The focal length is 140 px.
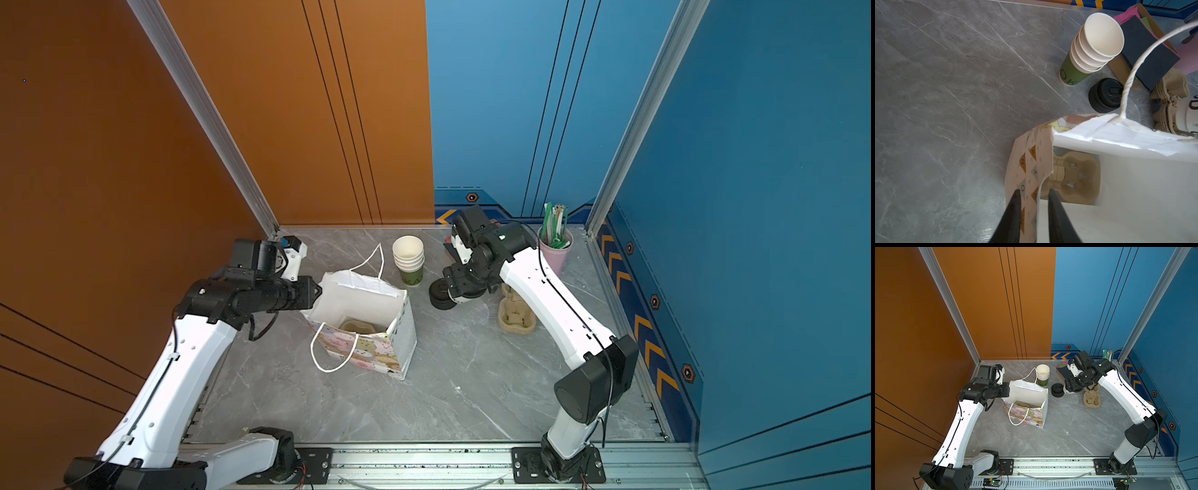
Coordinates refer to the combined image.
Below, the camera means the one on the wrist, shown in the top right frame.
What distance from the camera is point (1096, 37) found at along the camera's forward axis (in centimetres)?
27.4

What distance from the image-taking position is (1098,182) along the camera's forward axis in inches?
13.22

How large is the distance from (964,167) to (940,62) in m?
0.25

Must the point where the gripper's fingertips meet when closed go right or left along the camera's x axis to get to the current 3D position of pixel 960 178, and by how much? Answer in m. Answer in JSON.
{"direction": "left", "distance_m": 0.171}

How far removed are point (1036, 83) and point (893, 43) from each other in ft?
1.18

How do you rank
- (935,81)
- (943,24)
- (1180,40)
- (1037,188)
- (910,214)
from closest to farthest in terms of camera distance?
(1037,188)
(910,214)
(935,81)
(943,24)
(1180,40)

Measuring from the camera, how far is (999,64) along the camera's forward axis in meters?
0.37

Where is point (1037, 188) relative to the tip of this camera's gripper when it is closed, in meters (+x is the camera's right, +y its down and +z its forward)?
(0.003, -0.005, 0.002)

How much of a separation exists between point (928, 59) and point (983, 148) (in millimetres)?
250

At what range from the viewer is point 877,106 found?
0.966 ft

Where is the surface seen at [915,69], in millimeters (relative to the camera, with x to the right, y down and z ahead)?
(-293, -117, 324)

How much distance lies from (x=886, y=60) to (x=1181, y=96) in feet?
2.72

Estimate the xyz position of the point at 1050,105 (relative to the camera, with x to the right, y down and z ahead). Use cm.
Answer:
(3.7, -4.5, 38.5)

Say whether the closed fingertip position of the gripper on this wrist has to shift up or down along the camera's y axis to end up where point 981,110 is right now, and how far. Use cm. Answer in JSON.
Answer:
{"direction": "up", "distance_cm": 7.5}

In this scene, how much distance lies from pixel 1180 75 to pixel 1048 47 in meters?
0.44

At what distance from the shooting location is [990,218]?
0.31 meters

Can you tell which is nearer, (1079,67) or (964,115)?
(1079,67)

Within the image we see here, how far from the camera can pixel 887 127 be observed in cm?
29.2

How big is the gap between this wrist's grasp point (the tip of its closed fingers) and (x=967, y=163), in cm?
27.4

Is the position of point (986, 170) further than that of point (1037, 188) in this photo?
Yes

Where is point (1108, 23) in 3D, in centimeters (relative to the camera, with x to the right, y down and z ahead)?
(14.5, -18.4, 27.2)

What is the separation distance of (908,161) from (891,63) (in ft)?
0.72

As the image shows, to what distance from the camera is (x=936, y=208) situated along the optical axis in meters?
0.29

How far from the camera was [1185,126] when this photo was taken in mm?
392

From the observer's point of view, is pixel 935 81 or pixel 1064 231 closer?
pixel 1064 231

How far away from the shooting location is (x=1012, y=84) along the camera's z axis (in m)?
0.37

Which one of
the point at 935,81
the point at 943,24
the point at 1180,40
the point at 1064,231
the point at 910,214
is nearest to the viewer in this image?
the point at 1064,231
